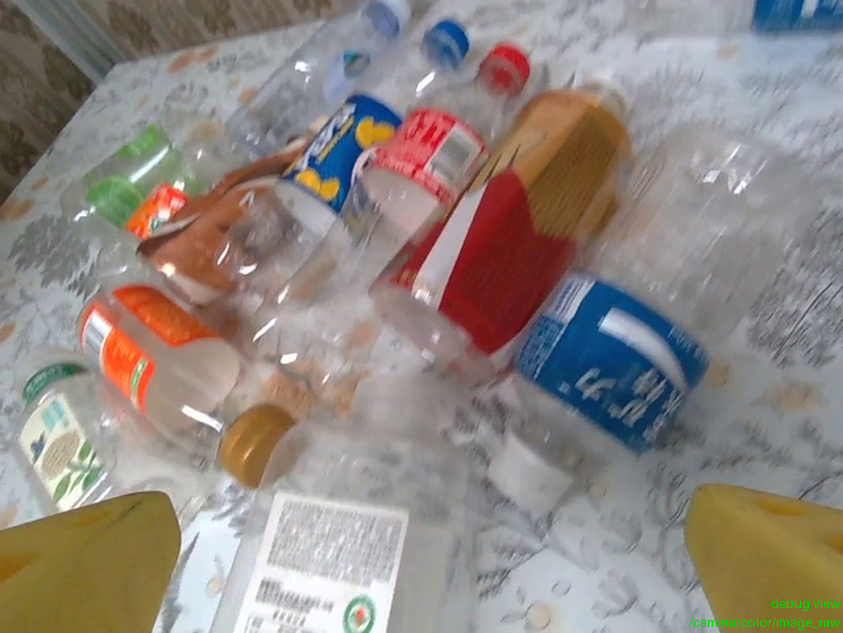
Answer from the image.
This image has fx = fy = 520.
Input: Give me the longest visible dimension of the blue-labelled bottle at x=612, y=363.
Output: roughly 16.4 cm
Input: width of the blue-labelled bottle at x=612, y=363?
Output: roughly 5.9 cm
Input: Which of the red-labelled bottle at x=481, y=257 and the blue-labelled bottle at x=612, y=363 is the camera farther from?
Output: the red-labelled bottle
